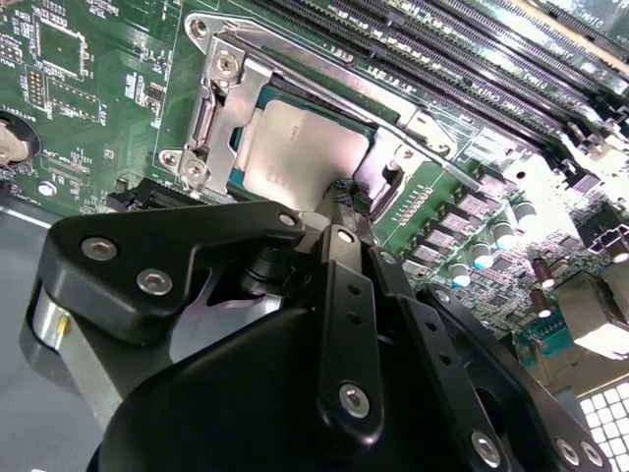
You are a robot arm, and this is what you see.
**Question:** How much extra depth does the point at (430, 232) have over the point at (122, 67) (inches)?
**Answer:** About 1 in

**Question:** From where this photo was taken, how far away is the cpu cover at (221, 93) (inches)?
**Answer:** About 5 in

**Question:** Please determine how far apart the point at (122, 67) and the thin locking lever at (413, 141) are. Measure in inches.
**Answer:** About 4 in

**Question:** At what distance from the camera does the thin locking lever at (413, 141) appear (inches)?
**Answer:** About 5 in

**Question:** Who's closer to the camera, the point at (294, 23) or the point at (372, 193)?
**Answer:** The point at (294, 23)

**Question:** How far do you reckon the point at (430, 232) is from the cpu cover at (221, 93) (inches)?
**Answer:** About 4 in

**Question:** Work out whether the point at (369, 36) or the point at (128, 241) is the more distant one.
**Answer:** The point at (369, 36)

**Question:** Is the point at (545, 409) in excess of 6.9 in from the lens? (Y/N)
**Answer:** N

